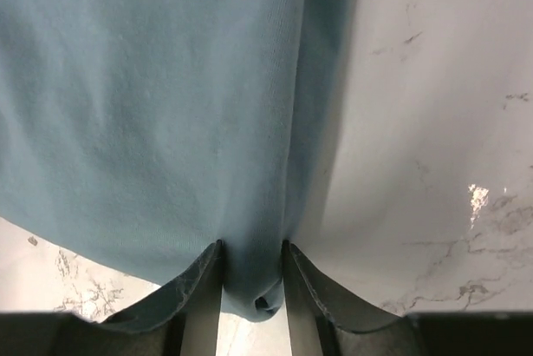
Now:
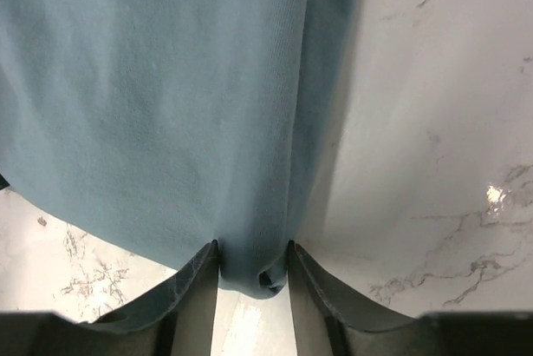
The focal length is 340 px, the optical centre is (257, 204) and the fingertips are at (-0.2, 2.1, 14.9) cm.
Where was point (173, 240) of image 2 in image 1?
[172, 261]
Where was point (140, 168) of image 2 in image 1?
[136, 194]
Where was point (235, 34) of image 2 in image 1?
[226, 64]
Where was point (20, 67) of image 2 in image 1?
[10, 93]
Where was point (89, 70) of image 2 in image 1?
[83, 98]
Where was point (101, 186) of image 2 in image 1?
[97, 212]
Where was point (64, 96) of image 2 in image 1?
[57, 123]
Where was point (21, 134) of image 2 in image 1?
[11, 159]
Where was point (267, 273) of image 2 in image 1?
[264, 298]
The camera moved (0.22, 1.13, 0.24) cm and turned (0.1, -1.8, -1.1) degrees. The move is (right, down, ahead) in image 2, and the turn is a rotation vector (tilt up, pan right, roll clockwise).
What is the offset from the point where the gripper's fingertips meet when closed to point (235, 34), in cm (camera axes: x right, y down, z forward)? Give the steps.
In image 1: (226, 64)
Lens distortion: small
With the camera's turn undone = (226, 64) rotated by (-0.1, 1.8, 1.1) degrees = (239, 65)
Disparity in y = 65 − 34 = 31 px
Pixels from centre = 65 − 204 = -139 px
Depth = (focal length × move down − pixels from centre × move ahead) / disparity = (340 × 1.13 − (-139) × 0.24) / 31 = (384.2 − (-33.36)) / 31 = 417.56 / 31 = 13.5 cm
Right of the camera = (x − centre x) × depth / focal length = (235 − 257) × 13.5 / 340 = -0.9 cm
Down from the camera = (y − centre y) × depth / focal length = (34 − 204) × 13.5 / 340 = -6.8 cm
From the fingertips = (right, down, depth) − fingertips = (-0.9, -6.8, 13.5) − (-0.2, 2.1, 14.9) = (-0.7, -8.9, -1.4) cm
Is that point where the fingertips would close? no
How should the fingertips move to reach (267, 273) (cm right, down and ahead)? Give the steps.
In image 1: (264, 298)
Lens distortion: small
With the camera's turn undone = (264, 298) rotated by (-0.1, 1.8, 1.1) degrees = (273, 299)
Disparity in y = 299 − 273 = 26 px
Pixels from centre = 299 − 204 = 95 px
Depth = (focal length × move down − pixels from centre × move ahead) / disparity = (340 × 1.13 − 95 × 0.24) / 26 = (384.2 − 22.8) / 26 = 361.4 / 26 = 13.9 cm
Right of the camera = (x − centre x) × depth / focal length = (267 − 257) × 13.9 / 340 = 0.4 cm
Down from the camera = (y − centre y) × depth / focal length = (273 − 204) × 13.9 / 340 = 2.8 cm
From the fingertips = (right, down, depth) − fingertips = (0.4, 2.8, 13.9) − (-0.2, 2.1, 14.9) = (0.6, 0.7, -1.0) cm
Is that point where the fingertips would close? yes
